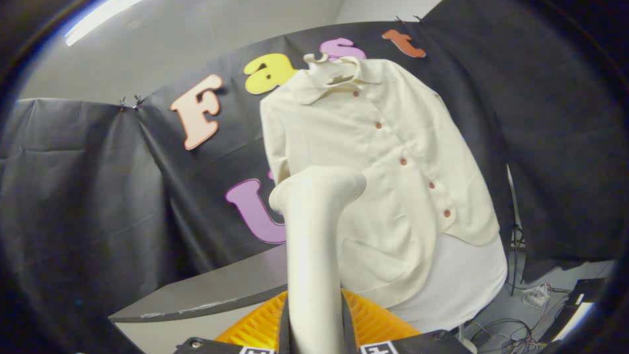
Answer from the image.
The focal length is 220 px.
- far object the steamer at (x=312, y=271) vs the point at (x=426, y=199): the point at (x=426, y=199)
- the point at (x=215, y=321) depth (from camera): 213 mm
- sensor-to-point at (x=274, y=100) distance: 475 mm
- the point at (x=319, y=154) depth: 425 mm
- est. distance the steamer at (x=312, y=271) to the point at (x=319, y=154): 329 mm
- measured distance the point at (x=215, y=321) to the point at (x=474, y=307): 548 mm
- the point at (x=194, y=90) depth: 794 mm
- the point at (x=262, y=319) range from camera: 91 mm
